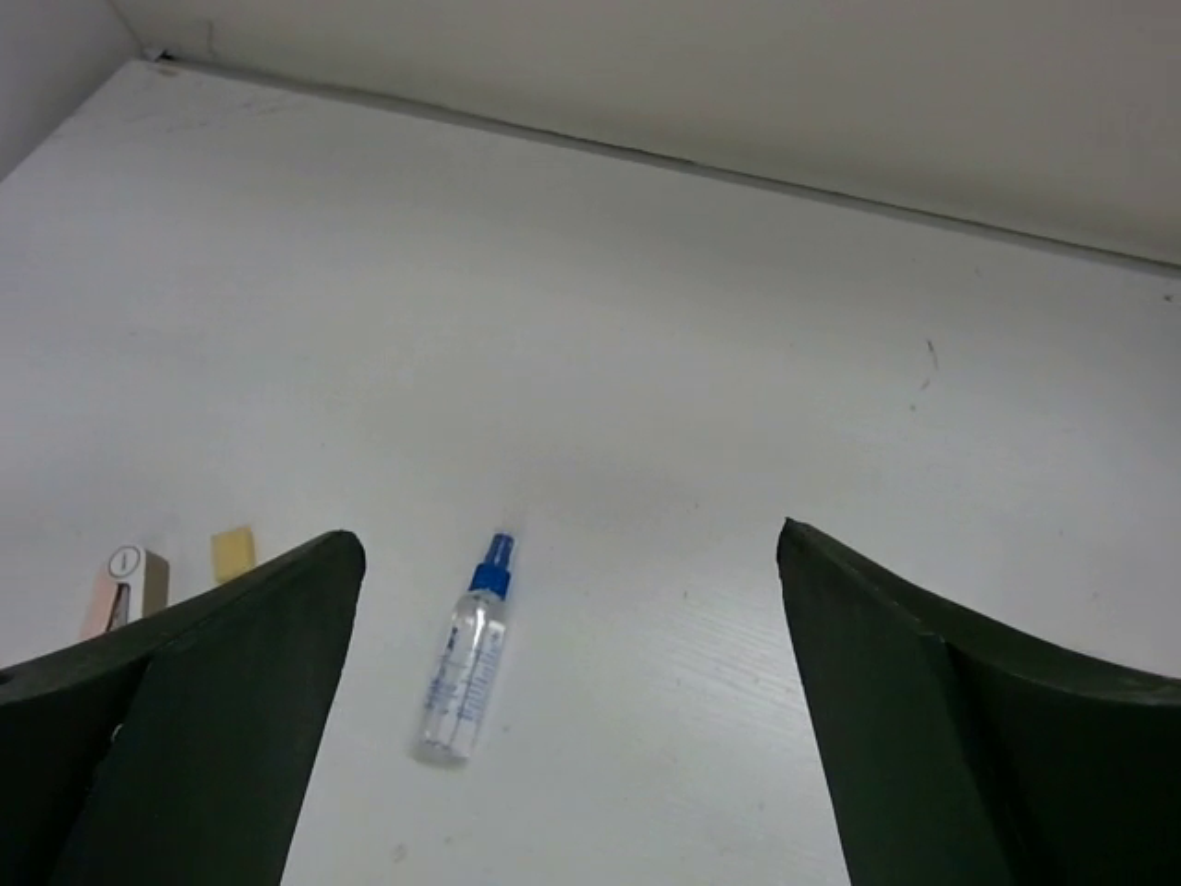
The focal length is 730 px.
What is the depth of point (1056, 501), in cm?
45.1
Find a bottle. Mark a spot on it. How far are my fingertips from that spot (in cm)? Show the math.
Where the fingertips would meet: at (568, 542), depth ≈ 14.9 cm
Bottle: at (464, 654), depth ≈ 43.1 cm
Forward = object depth - fingertip depth = 43.1 - 14.9 = 28.2 cm
Right of the fingertips ≈ -7.2 cm
Down from the fingertips ≈ 10.3 cm
Straight-line distance = sqrt(forward^2 + right^2 + down^2) = sqrt(28.2^2 + (-7.2)^2 + 10.3^2) = 30.9 cm
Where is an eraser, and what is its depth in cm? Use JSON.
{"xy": [233, 550], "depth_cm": 46.5}
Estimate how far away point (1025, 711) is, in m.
0.064
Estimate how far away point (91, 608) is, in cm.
44.3
